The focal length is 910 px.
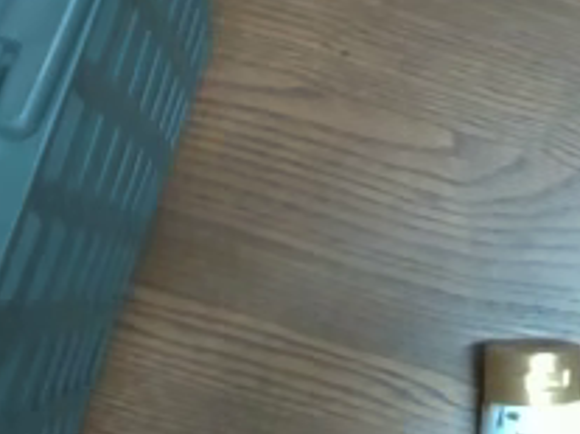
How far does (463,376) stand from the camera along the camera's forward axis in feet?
1.51

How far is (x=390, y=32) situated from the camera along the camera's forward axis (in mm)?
483

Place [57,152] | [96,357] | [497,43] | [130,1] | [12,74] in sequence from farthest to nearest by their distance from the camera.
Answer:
1. [497,43]
2. [96,357]
3. [130,1]
4. [57,152]
5. [12,74]

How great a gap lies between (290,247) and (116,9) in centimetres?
20.3

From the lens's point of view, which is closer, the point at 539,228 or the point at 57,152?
the point at 57,152

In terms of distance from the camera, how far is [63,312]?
35.6 cm

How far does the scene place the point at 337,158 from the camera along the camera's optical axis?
0.48m

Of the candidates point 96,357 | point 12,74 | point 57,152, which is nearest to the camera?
point 12,74

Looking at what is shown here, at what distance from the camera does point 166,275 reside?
1.571 feet

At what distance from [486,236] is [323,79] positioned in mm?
118

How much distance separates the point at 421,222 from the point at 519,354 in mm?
87

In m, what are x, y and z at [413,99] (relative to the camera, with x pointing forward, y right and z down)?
(0.477, 0.065, -0.062)

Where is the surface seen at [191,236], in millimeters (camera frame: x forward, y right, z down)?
(480, -46, 9)

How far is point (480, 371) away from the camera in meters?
0.46

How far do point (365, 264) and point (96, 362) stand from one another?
5.23 inches

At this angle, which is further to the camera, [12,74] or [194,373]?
[194,373]

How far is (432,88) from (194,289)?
0.16 meters

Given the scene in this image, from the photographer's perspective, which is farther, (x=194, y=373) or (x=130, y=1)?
(x=194, y=373)

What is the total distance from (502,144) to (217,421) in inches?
7.88

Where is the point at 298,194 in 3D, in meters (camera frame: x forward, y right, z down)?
(0.477, 0.006, -0.012)

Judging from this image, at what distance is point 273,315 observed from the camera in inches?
18.57

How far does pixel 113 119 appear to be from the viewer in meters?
0.34

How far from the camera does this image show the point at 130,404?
473mm
